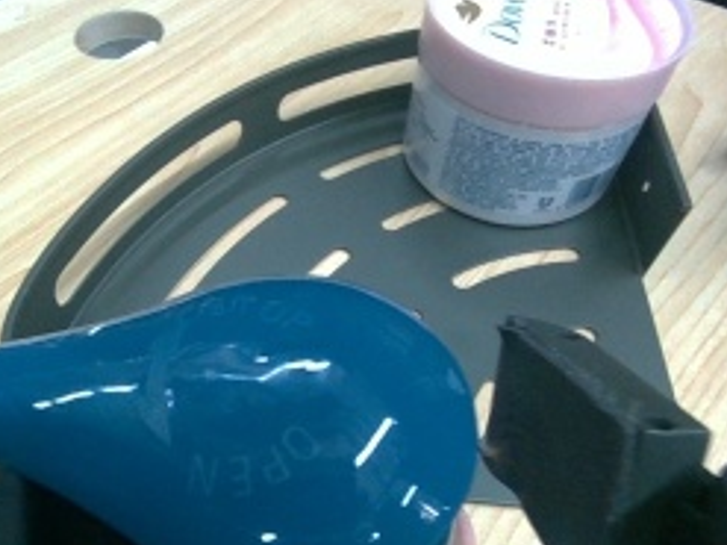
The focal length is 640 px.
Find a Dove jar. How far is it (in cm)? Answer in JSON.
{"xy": [545, 60], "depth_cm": 21.7}
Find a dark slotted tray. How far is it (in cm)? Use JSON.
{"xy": [292, 216], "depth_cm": 27.4}
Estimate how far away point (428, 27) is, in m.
0.239
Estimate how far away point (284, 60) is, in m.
0.343
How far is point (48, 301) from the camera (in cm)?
22.0
